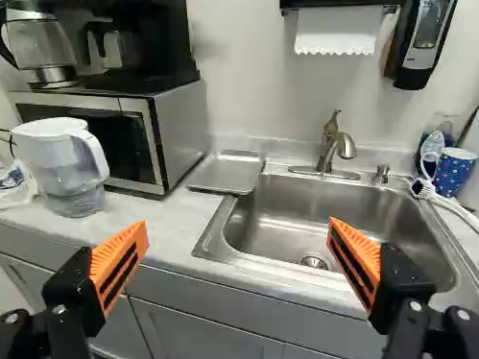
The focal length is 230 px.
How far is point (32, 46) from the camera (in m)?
0.635
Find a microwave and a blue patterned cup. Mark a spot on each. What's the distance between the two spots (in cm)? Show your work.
Microwave: at (153, 135), depth ≈ 61.1 cm
Blue patterned cup: at (455, 164), depth ≈ 65.5 cm
Difference across the image ≈ 86.2 cm
Depth difference = 65.5 - 61.1 = 4.4 cm
Straight-line distance = sqrt(difference across the image^2 + depth difference^2) = sqrt(86.2^2 + 4.4^2) = 86.3 cm
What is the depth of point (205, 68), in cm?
89.1
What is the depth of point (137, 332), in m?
0.763
